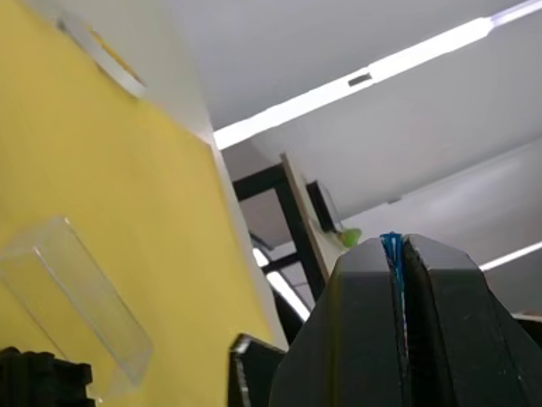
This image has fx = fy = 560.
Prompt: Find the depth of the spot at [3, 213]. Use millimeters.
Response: The depth is 270 mm.

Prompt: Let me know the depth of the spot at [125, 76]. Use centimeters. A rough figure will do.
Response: The camera is 49 cm from the spot at [125, 76].

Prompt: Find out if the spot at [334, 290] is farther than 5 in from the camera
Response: No.

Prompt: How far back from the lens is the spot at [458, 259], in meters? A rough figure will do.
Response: About 0.08 m from the camera.

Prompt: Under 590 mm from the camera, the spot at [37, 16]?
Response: Yes.

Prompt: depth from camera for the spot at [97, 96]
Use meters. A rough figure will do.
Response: The spot at [97, 96] sits about 0.45 m away.

